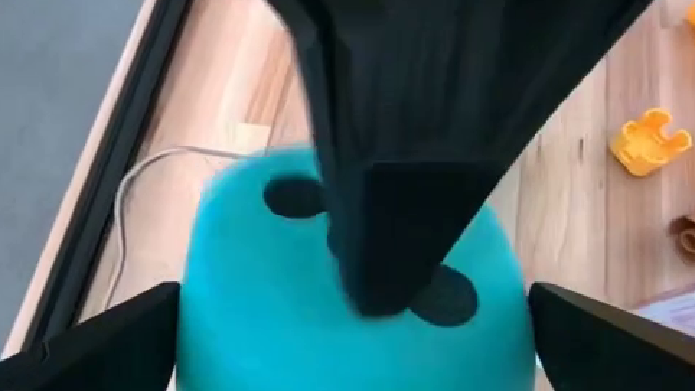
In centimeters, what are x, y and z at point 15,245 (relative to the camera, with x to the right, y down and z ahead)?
(-94.7, 14.2, 125.7)

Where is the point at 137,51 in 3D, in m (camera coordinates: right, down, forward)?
(-0.163, -0.112, 0.358)

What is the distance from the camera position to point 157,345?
0.088 metres

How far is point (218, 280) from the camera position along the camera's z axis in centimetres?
9.9

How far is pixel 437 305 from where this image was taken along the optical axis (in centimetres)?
10.0

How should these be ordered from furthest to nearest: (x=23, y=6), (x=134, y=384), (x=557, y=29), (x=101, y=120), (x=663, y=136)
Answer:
(x=23, y=6), (x=101, y=120), (x=663, y=136), (x=134, y=384), (x=557, y=29)

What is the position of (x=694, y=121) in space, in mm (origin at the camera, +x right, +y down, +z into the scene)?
(231, -49, 328)

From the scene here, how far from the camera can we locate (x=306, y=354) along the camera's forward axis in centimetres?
9.3

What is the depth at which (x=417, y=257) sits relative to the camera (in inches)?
3.34

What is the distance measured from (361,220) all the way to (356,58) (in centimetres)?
2.8

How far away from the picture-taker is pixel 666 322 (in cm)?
24.6

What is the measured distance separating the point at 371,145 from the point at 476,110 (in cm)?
1.5

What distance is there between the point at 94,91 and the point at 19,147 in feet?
0.931

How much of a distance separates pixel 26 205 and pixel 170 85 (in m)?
1.238

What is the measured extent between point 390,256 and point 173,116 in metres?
0.311

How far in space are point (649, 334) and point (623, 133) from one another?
0.270m

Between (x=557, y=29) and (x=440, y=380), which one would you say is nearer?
(x=557, y=29)

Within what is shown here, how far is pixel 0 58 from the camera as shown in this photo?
151.1cm

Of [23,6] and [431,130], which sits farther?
[23,6]

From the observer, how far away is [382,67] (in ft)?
0.205

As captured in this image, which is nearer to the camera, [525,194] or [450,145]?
[450,145]

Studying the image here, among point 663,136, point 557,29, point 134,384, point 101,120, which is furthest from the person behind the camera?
point 101,120

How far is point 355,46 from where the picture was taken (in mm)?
62
